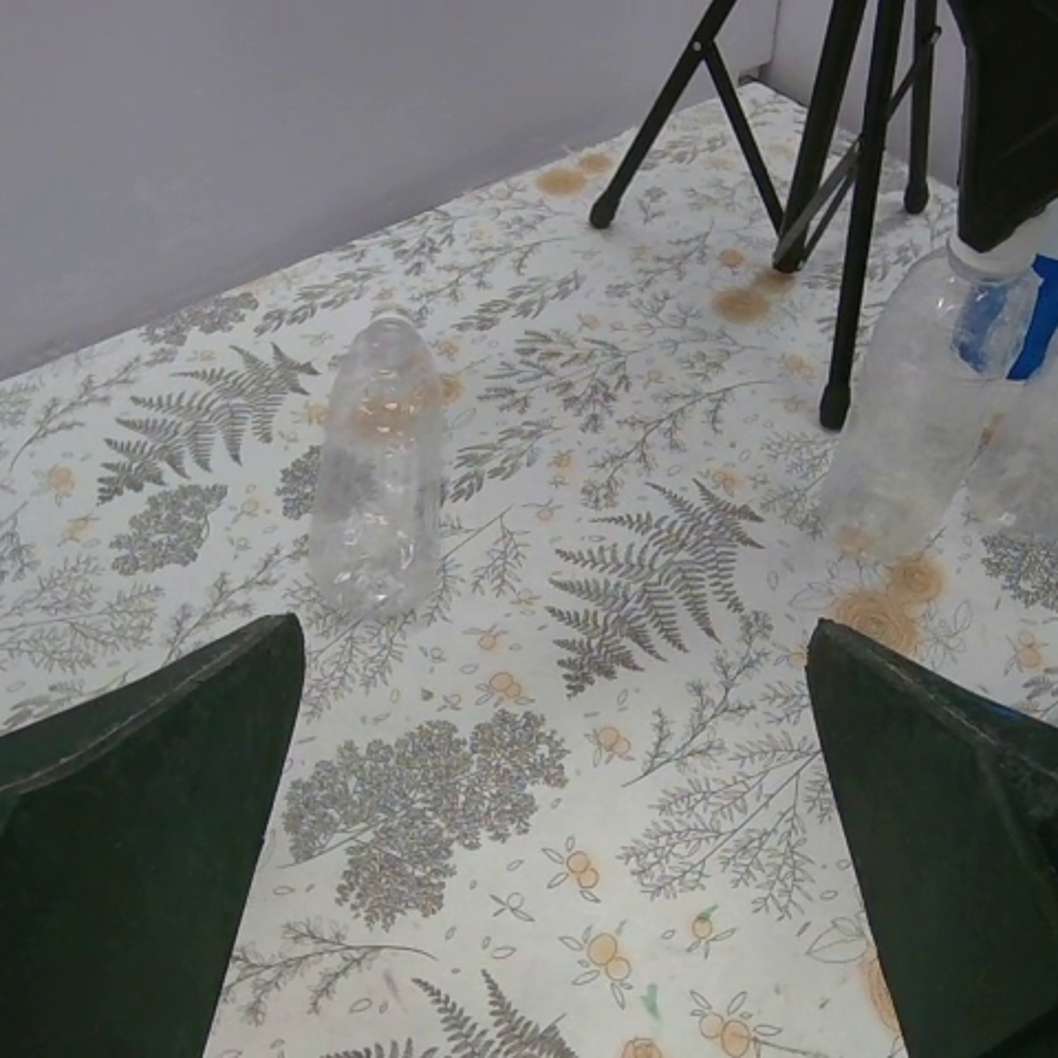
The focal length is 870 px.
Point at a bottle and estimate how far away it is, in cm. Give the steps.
Position in the image: (373, 534)
Edge pixels: (321, 462), (442, 467)
Apparent span = √((442 − 321)² + (467 − 462)²) = 121 px
True span ≈ 7.1 cm
Distance = focal length × true span ÷ apparent span = 870 × 7.1 ÷ 121 = 51.0 cm
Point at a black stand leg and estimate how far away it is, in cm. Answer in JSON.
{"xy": [843, 309], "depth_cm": 49.8}
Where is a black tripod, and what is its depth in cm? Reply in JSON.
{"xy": [818, 188], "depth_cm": 56.8}
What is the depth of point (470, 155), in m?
0.697
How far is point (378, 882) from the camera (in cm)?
37.3
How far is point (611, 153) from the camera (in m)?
0.731
